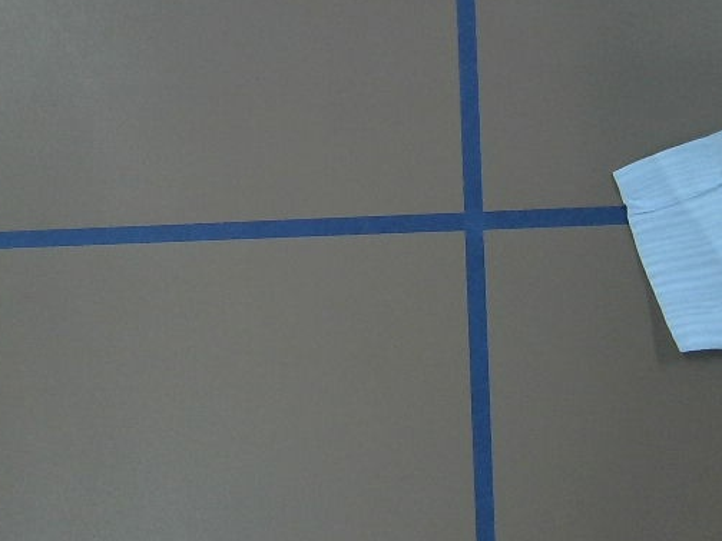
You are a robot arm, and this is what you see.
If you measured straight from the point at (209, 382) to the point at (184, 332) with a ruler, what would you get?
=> 0.031 m
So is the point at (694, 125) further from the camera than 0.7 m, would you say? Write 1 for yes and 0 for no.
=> 0
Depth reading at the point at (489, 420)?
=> 0.357 m
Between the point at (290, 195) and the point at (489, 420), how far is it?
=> 0.160 m
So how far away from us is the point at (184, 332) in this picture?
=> 0.364 m
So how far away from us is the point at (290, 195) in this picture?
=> 0.362 m
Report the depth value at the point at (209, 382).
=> 0.364 m
